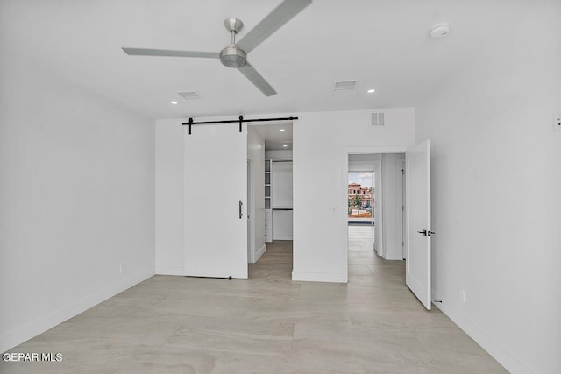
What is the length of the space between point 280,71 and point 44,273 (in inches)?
125

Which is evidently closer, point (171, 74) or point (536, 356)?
point (536, 356)

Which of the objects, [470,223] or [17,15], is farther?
[470,223]

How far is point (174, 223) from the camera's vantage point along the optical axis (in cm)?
437

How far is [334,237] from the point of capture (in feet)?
13.0

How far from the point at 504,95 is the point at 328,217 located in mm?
2522

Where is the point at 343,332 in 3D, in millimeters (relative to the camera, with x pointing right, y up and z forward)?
(624, -1449, 2531)

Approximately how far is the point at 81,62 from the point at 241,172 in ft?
7.62

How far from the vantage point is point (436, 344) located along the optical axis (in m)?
2.33

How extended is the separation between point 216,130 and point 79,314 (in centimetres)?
301

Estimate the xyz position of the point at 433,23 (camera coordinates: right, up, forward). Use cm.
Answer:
(113, 122, 188)

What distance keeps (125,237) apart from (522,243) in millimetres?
4447

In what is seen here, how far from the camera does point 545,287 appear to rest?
1.64 metres

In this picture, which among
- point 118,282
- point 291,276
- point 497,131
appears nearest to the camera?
point 497,131

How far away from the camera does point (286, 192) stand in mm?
7285

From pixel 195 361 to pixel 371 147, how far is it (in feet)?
11.3

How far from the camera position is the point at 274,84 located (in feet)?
9.79

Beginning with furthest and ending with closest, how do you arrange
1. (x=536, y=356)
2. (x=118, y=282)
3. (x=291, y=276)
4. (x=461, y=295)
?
(x=291, y=276) > (x=118, y=282) > (x=461, y=295) > (x=536, y=356)

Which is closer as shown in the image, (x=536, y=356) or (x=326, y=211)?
(x=536, y=356)

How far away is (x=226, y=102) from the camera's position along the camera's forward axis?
11.7ft

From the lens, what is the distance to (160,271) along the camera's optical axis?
4359 mm

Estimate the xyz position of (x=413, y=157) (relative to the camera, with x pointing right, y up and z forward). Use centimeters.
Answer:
(182, 41, 348)

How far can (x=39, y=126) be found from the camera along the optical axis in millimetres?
2566
